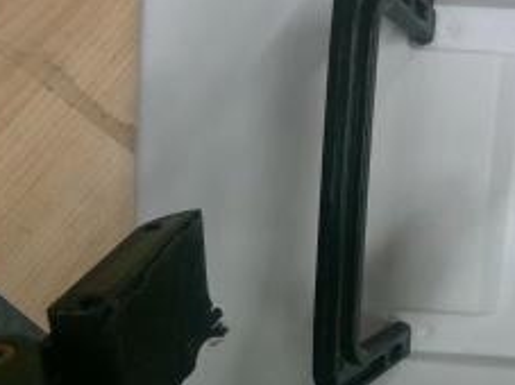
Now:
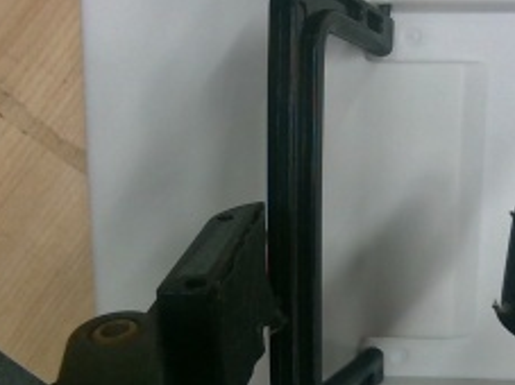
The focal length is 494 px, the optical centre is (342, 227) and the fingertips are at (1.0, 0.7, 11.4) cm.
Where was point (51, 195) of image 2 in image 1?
[91, 167]
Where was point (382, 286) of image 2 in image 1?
[412, 265]
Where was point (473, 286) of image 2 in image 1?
[499, 268]
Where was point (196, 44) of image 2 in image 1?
[249, 25]
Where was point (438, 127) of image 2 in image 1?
[473, 114]
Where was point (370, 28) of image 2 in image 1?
[417, 14]
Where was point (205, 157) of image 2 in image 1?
[252, 134]
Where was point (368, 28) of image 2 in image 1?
[415, 14]
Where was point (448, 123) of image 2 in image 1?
[482, 110]
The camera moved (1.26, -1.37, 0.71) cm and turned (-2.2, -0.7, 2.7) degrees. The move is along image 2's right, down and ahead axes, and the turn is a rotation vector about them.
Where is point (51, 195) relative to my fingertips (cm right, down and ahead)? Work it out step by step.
Same point in image 1: (91, 167)
Lens distortion: small
With the camera's turn undone = (91, 167) rotated by (2.2, 0.7, -2.7) degrees = (94, 160)
Disparity in x = 94 − 51 = 43 px
Pixels from centre = 94 − 342 = -248 px
Depth = (focal length × move right − pixels from centre × move ahead) ÷ disparity = (494 × 1.26 − (-248) × 0.71) ÷ 43 = (622.44 − (-176.08)) ÷ 43 = 798.52 ÷ 43 = 18.6 cm
Right of the camera = (x − centre x) × depth ÷ focal length = (51 − 342) × 18.6 ÷ 494 = -11.0 cm
Down from the camera = (y − centre y) × depth ÷ focal length = (195 − 227) × 18.6 ÷ 494 = -1.2 cm
From the fingertips = (right, down, depth) − fingertips = (-11.0, -1.2, 18.6) − (1.0, 0.7, 11.4) = (-12.0, -1.9, 7.2) cm
Is that point where the fingertips would close? no
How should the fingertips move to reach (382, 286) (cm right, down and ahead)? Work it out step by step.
Same point in image 1: (412, 265)
Lens distortion: small
With the camera's turn undone = (412, 265) rotated by (2.2, 0.7, -2.7) degrees = (419, 243)
Disparity in y = 243 − 286 = -43 px
Pixels from centre = 243 − 227 = 16 px
Depth = (focal length × move down − pixels from centre × move ahead) ÷ disparity = (494 × (-1.37) − 16 × 0.71) ÷ (-43) = (-676.78 − 11.36) ÷ (-43) = -688.14 ÷ (-43) = 16.0 cm
Right of the camera = (x − centre x) × depth ÷ focal length = (382 − 342) × 16.0 ÷ 494 = 1.3 cm
Down from the camera = (y − centre y) × depth ÷ focal length = (286 − 227) × 16.0 ÷ 494 = 1.9 cm
From the fingertips = (right, down, depth) − fingertips = (1.3, 1.9, 16.0) − (1.0, 0.7, 11.4) = (0.3, 1.2, 4.6) cm
Is that point where the fingertips would close? no
